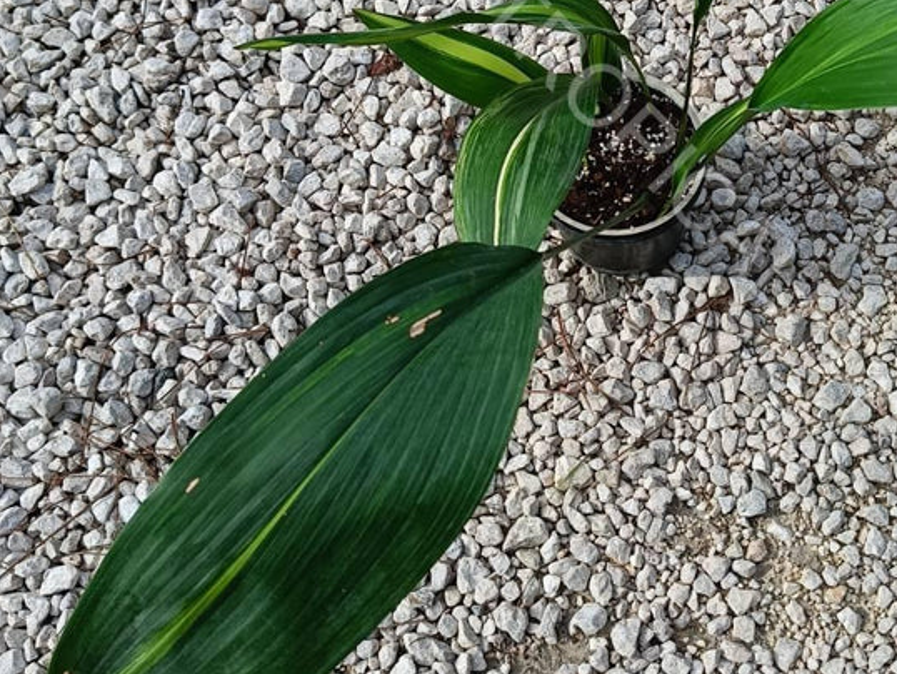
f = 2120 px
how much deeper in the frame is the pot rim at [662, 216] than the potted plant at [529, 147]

0.22 m

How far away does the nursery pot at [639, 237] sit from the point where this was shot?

1.58 m

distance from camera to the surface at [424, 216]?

1.71 m

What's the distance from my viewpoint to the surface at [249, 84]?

1.79 m

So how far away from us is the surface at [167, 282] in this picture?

1.69 m

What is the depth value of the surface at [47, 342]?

1.66 m

